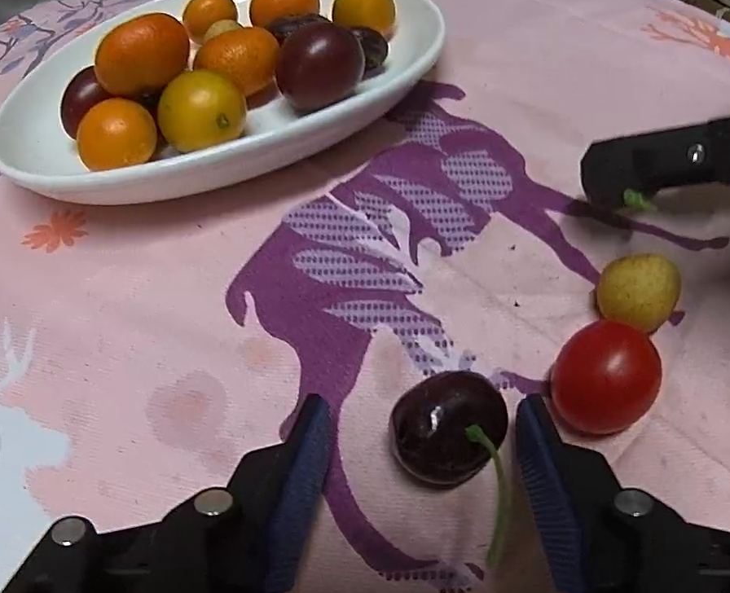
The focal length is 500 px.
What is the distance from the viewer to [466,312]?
15.7 cm

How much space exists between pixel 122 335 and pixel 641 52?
0.332 m

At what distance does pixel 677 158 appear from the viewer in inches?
4.75

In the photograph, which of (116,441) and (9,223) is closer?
(116,441)

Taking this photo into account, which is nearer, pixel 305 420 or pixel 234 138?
pixel 305 420

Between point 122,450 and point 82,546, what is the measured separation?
71mm

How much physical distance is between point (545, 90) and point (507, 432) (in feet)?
0.629

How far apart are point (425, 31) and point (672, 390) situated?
8.24 inches

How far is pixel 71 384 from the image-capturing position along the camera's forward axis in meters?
0.147

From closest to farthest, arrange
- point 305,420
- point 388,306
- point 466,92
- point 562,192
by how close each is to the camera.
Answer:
1. point 305,420
2. point 388,306
3. point 562,192
4. point 466,92

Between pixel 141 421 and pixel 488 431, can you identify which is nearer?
pixel 488 431

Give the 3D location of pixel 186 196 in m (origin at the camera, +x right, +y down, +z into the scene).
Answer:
(-0.075, -0.040, 0.196)

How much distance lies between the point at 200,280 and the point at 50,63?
0.745 feet

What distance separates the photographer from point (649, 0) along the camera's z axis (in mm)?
328

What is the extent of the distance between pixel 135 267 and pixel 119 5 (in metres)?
0.398

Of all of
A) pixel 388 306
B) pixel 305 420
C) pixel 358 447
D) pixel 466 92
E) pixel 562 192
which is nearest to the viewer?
pixel 305 420

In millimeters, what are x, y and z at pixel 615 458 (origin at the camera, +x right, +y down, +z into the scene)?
(67, 45, 119)

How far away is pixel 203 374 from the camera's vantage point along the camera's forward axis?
0.487ft

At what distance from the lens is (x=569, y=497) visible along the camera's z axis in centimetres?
7.9

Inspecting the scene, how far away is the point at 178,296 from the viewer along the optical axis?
0.546 ft

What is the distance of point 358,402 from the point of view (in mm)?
140

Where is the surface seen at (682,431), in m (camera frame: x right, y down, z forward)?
(0.091, 0.040, 0.120)

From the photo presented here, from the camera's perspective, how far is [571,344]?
0.123m
